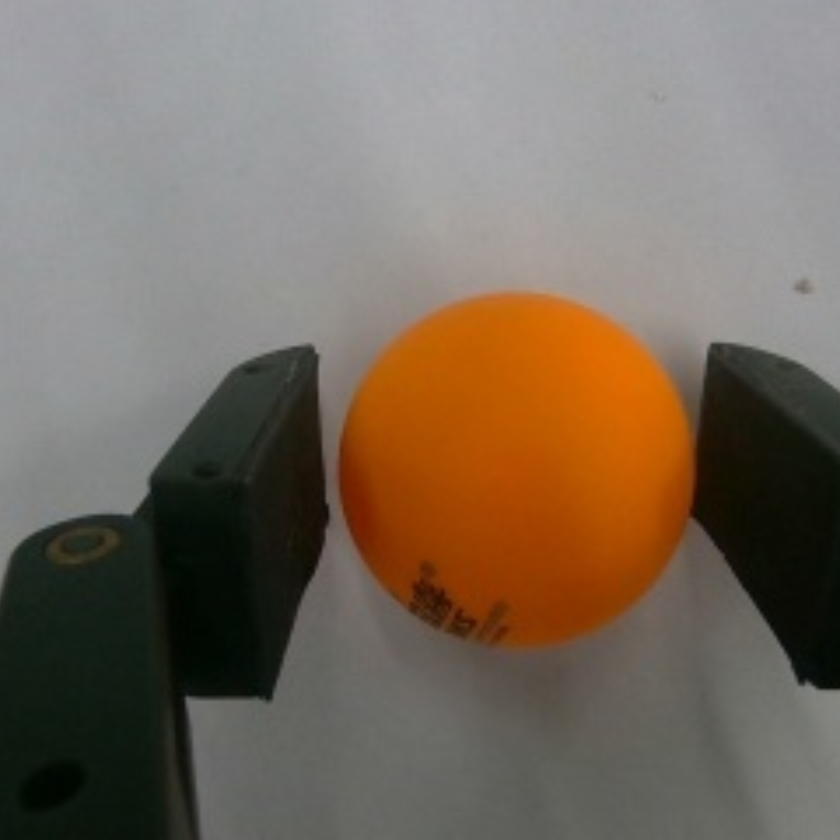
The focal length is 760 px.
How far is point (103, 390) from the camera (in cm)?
11.1
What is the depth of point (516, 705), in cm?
10.8
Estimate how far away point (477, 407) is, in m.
0.076
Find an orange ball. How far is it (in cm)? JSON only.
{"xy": [516, 463], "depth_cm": 7.4}
